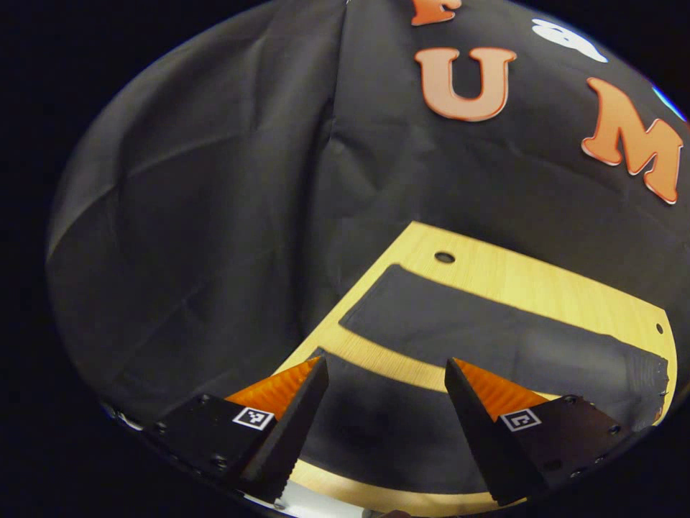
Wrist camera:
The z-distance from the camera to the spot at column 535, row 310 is 36cm.
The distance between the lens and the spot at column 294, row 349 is 99cm.
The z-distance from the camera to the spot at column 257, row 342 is 81cm.
